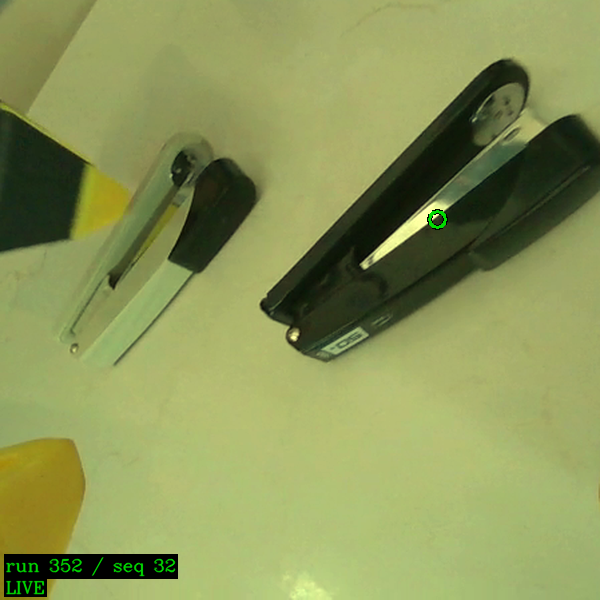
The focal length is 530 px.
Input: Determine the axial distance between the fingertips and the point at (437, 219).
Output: 131 mm
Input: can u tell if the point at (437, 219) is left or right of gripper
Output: right
